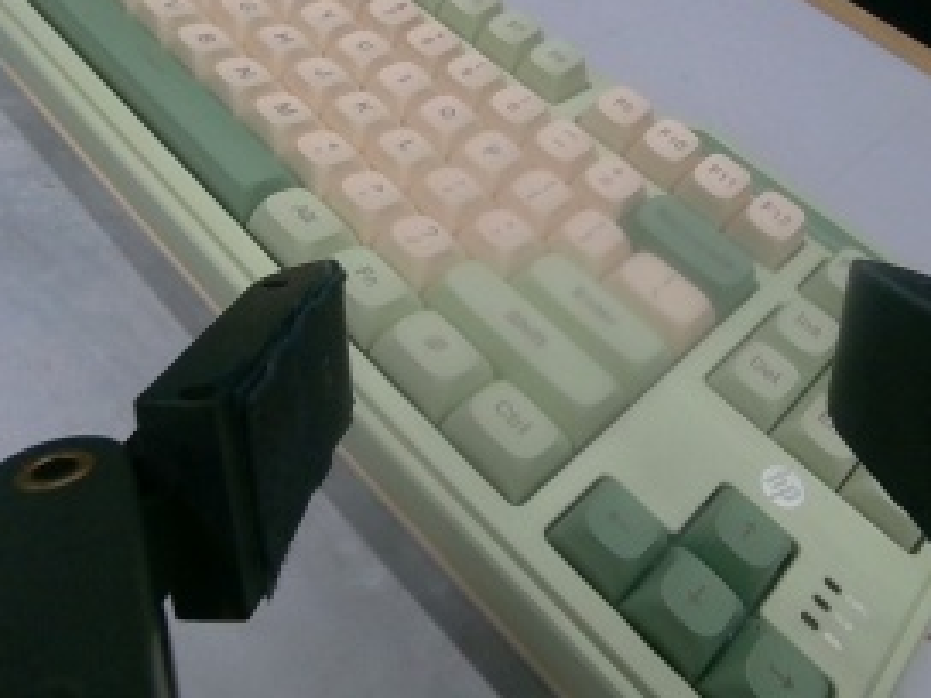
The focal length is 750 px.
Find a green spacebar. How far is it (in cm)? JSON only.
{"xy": [217, 148], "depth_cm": 18.4}
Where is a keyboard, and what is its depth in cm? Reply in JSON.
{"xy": [320, 107], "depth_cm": 20.9}
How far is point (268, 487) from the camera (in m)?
0.07
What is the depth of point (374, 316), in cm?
16.3
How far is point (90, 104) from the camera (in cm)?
19.7
